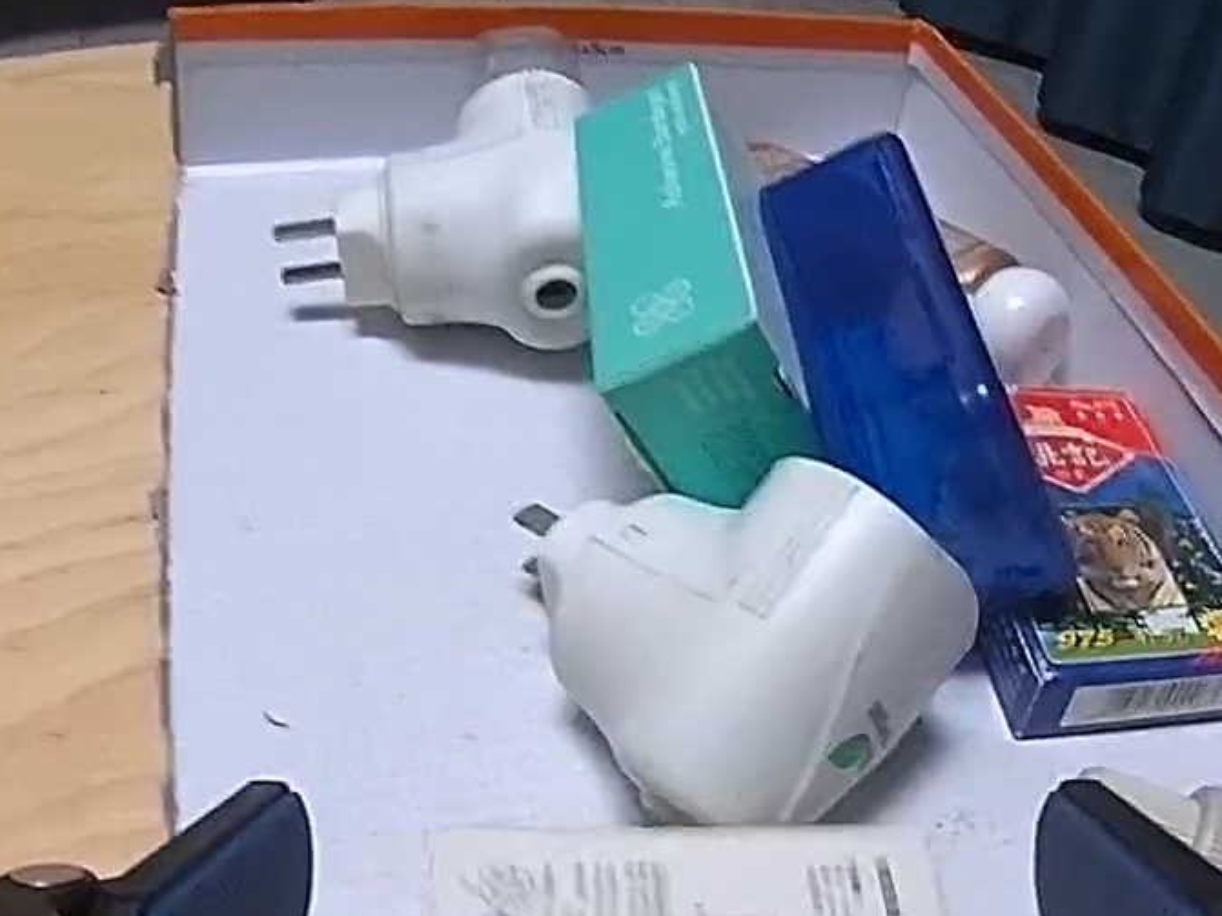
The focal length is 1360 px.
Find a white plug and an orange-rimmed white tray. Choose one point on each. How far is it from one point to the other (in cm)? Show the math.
White plug: at (749, 658), depth ≈ 20.2 cm
Orange-rimmed white tray: at (354, 625), depth ≈ 25.5 cm
Gap in the image plane ≈ 7.3 cm
Depth gap = 25.5 - 20.2 = 5.3 cm
Distance = sqrt(gap in the image plane^2 + depth gap^2) = sqrt(7.3^2 + 5.3^2) = 9.0 cm
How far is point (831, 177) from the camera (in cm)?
27.2
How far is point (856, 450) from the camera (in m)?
0.231
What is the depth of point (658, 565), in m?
0.219
